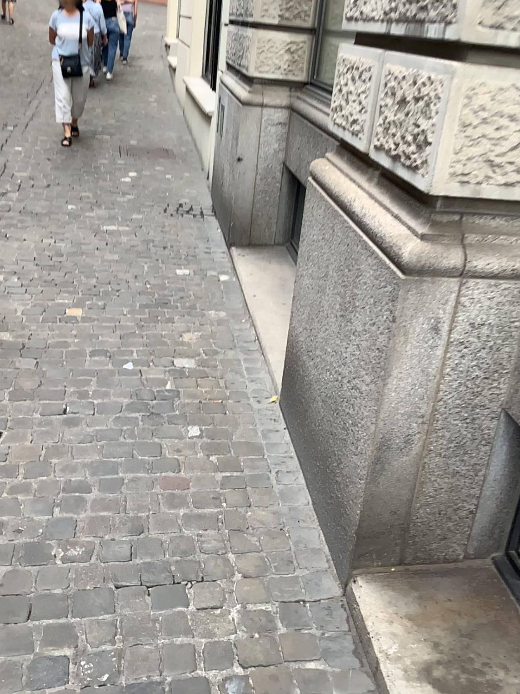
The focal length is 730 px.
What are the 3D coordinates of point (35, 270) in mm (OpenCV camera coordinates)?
(-1258, -430, 4046)

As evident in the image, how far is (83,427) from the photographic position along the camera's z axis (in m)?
2.63

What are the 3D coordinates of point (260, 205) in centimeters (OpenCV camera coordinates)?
(0, -93, 475)

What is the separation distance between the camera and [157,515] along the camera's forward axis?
2.22m

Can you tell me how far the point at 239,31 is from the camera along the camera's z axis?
460 centimetres

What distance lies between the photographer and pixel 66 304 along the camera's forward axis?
3.66m

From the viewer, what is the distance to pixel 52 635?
1754 millimetres

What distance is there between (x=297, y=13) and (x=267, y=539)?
11.5 ft

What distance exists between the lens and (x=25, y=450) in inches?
97.0

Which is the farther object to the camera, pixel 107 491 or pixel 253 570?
pixel 107 491

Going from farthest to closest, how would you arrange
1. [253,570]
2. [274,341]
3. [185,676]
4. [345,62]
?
[274,341]
[345,62]
[253,570]
[185,676]

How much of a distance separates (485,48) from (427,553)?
1.27 m

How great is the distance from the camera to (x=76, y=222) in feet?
15.7

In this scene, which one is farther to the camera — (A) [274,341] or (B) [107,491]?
(A) [274,341]

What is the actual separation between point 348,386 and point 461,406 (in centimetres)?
30

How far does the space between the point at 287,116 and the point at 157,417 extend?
252 centimetres

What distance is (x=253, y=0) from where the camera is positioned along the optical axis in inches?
175

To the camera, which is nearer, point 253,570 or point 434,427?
point 434,427

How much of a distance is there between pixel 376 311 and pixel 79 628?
3.50 feet

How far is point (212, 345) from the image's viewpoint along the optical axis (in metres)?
3.39

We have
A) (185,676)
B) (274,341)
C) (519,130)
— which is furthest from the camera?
(274,341)

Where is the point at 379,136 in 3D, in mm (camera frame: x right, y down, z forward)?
(330, -578, 1985)

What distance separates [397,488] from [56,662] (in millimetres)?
907
